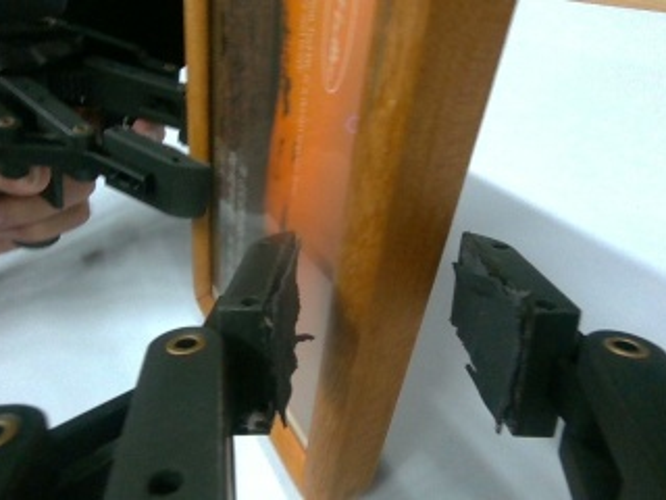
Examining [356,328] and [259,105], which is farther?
[259,105]

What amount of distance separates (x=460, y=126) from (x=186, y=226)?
237mm

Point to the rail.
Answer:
(413, 209)

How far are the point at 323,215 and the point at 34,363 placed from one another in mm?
223

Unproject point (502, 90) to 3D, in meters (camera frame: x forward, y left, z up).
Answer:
(0.293, -0.110, 0.104)

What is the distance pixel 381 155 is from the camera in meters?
0.08

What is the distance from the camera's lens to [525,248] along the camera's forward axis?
202 mm

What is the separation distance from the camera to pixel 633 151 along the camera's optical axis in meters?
0.23

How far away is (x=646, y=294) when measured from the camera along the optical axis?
0.564 ft

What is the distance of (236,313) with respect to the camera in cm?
7.2

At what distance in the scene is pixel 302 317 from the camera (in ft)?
0.34

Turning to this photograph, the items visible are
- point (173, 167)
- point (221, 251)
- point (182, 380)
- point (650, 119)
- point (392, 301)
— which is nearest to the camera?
point (182, 380)

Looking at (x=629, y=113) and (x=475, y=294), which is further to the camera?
(x=629, y=113)

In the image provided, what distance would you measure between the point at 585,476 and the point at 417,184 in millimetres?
53

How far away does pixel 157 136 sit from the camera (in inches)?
8.84

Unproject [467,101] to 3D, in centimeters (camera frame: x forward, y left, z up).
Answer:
(7.3, -2.2, 2.4)

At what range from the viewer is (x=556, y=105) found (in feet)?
0.88

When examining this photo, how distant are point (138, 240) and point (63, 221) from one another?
0.195 feet
